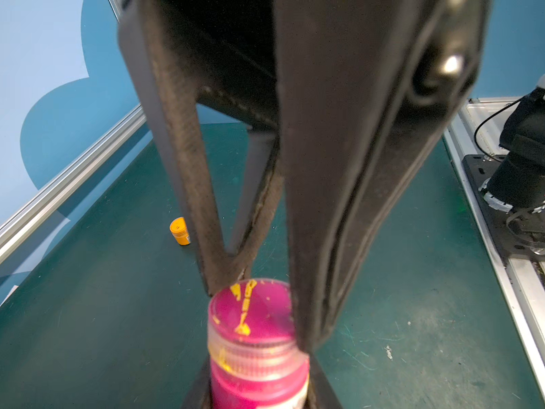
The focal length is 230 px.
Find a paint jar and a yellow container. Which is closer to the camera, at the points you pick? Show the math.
Paint jar: pixel (243, 313), depth ~ 7.0 cm
Yellow container: pixel (177, 230), depth ~ 36.7 cm
Comparison: 7.0 < 36.7
Answer: paint jar
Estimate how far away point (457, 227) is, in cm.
33.1
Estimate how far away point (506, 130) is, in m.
0.29
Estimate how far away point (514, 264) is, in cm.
28.6
